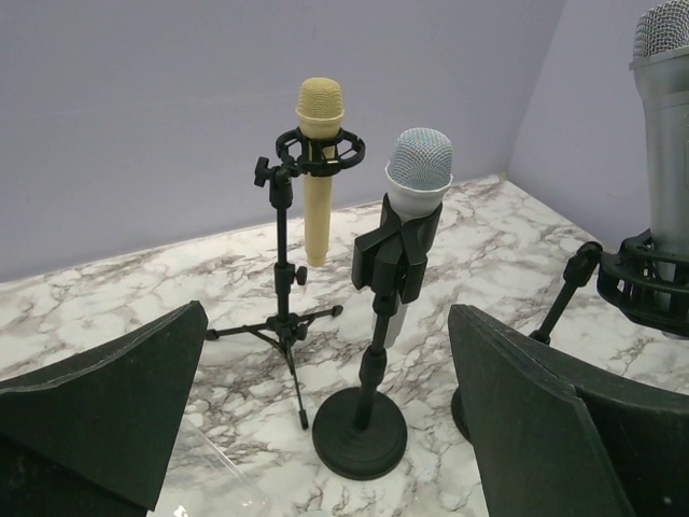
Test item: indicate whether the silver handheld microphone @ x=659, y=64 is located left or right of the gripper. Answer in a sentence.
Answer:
Aligning the TCP with the silver handheld microphone @ x=659, y=64 requires a shift to the right.
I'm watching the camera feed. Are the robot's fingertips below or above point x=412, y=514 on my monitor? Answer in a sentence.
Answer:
In the 2D image, the robot's fingertips are above point x=412, y=514.
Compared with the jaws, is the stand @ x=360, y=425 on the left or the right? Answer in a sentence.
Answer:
The stand @ x=360, y=425 lies to the gripper's right.
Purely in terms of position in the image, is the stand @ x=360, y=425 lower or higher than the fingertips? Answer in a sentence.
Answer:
The stand @ x=360, y=425 is lower in the image.
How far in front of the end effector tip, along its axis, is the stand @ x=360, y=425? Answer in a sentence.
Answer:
The approach-axis offset between the TCP and the stand @ x=360, y=425 is 8.2 cm.
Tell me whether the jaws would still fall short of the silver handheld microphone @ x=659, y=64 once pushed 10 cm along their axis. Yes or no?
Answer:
Yes
